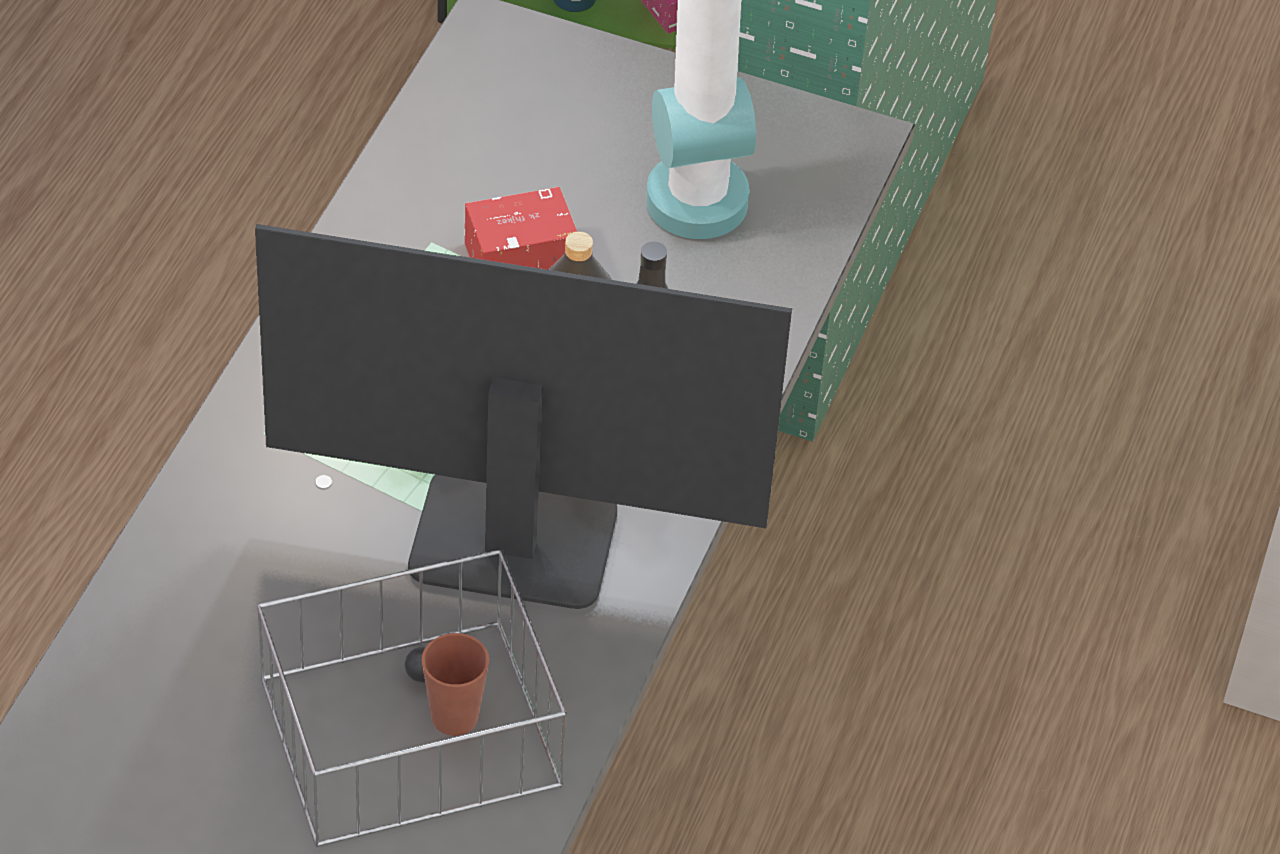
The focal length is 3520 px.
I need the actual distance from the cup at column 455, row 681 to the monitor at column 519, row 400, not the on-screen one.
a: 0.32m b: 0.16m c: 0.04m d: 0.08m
a
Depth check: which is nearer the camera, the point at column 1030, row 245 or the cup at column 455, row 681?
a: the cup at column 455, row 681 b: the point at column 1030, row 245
a
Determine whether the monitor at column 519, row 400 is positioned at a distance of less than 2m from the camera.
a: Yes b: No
b
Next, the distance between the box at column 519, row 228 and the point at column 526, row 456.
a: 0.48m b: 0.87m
a
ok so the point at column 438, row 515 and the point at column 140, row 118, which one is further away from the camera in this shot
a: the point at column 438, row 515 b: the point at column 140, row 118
b
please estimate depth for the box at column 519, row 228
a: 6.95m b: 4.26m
b
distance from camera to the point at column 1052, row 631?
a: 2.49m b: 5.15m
b
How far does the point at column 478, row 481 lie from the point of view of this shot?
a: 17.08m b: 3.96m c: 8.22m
b
